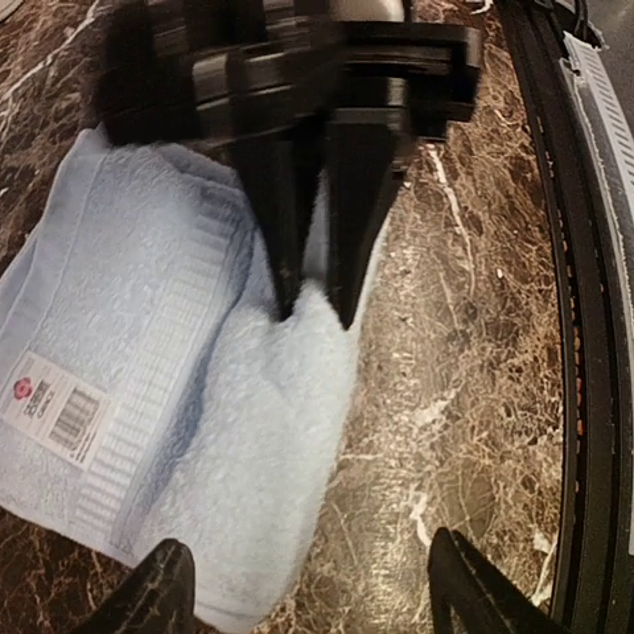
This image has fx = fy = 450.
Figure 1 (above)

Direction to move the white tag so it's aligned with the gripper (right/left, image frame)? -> right
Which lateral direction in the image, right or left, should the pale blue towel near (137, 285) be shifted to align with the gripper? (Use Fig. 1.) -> right
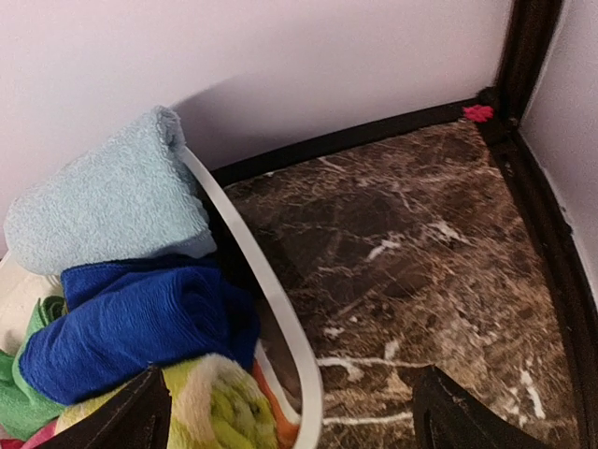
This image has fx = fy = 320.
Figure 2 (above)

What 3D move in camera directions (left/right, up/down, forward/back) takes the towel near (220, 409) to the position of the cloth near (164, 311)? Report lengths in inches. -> left by 1.0 inches / up by 1.4 inches / forward by 0.5 inches
